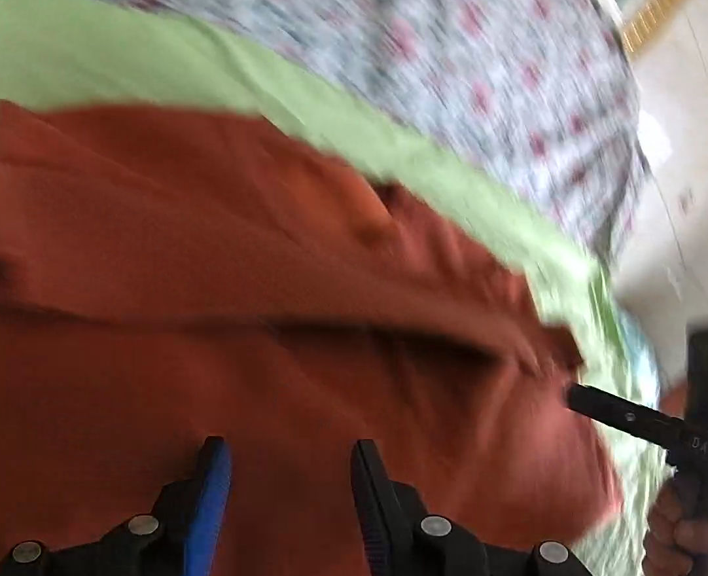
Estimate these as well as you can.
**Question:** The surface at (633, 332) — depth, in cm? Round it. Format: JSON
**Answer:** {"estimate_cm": 147}

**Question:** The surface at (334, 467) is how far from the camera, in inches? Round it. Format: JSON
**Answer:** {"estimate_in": 6}

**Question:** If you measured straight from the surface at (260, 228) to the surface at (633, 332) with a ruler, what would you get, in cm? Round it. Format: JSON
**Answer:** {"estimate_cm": 181}

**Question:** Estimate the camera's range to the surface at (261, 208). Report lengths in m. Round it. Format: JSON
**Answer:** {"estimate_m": 0.23}

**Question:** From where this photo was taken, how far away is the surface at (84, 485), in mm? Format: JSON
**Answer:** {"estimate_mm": 94}

